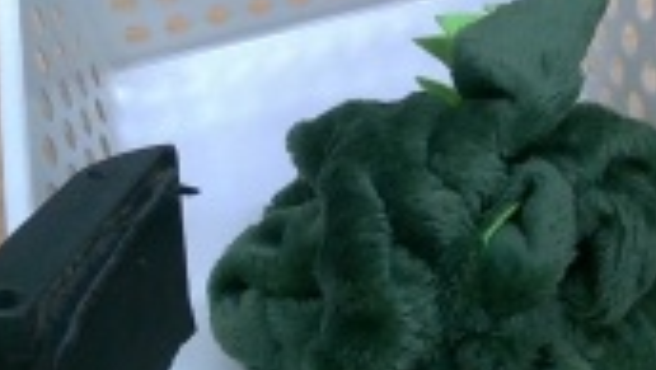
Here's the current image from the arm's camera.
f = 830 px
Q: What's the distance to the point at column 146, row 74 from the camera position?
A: 29.0 cm
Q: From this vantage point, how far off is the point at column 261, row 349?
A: 21.0 cm
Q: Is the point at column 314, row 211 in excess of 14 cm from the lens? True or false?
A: True
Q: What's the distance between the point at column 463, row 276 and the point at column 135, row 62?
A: 17.5 cm
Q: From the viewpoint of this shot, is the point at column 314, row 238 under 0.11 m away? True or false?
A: False
